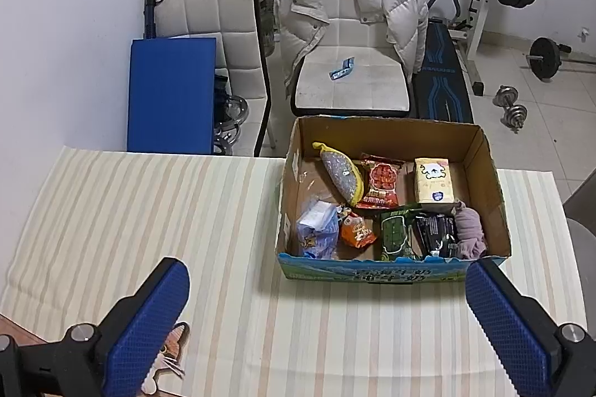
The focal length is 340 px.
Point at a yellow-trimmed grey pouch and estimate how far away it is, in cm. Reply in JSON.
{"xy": [343, 173], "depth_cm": 57.0}
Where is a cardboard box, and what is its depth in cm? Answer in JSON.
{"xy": [393, 139], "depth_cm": 59.2}
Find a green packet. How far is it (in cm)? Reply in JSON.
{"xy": [396, 237], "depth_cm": 49.2}
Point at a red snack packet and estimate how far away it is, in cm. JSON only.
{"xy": [382, 181], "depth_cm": 56.7}
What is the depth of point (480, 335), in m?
0.438
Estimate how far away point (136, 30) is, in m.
0.921
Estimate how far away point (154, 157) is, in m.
0.654
